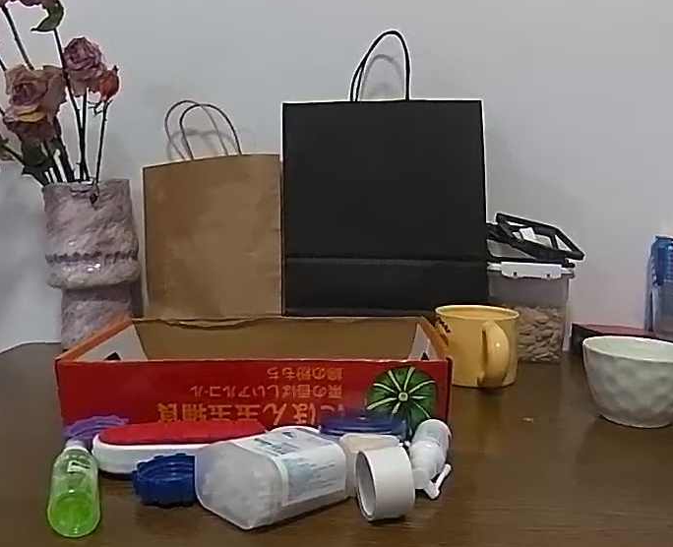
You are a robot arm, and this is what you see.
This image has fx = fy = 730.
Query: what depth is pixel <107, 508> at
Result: 45.1 cm
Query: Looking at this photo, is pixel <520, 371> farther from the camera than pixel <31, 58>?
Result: no
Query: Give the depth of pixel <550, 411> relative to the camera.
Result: 69.6 cm
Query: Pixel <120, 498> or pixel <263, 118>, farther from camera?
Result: pixel <263, 118>
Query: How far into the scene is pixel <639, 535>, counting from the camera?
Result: 41.5 cm
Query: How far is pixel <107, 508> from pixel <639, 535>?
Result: 35.0 cm
